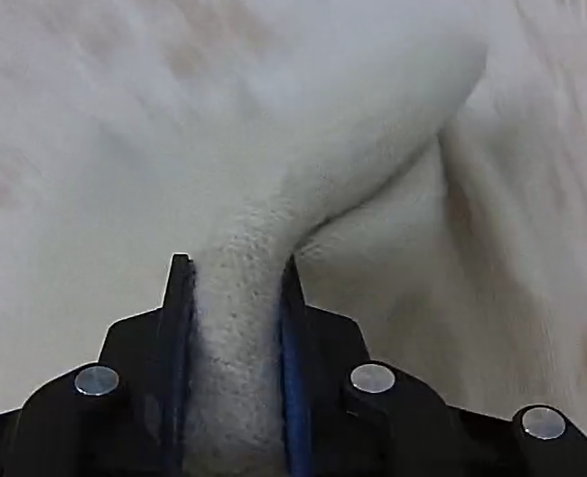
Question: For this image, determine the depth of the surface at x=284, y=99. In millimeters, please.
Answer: 336 mm

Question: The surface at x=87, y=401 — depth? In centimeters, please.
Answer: 7.9 cm

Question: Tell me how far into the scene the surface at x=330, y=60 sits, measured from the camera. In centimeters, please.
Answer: 33.7 cm

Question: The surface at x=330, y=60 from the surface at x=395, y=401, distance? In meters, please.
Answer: 0.288 m

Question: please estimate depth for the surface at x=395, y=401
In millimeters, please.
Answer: 82 mm

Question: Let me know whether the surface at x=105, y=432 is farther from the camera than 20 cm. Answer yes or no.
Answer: no

